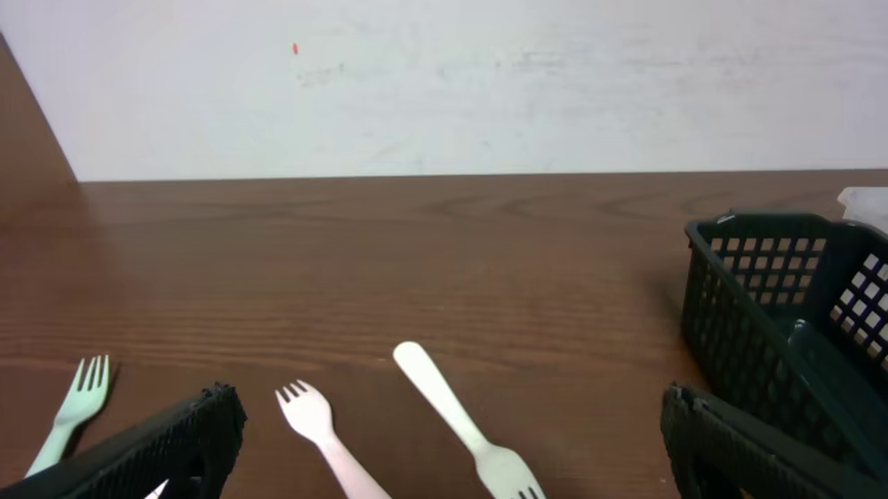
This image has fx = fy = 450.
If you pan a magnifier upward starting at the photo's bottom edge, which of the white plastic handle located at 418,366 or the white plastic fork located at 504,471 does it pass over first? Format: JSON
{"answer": "the white plastic fork"}
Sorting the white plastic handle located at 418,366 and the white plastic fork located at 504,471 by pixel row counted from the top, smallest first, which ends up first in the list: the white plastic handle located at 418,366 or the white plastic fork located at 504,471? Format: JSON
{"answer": "the white plastic handle"}
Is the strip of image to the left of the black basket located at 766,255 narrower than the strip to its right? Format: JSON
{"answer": "no"}
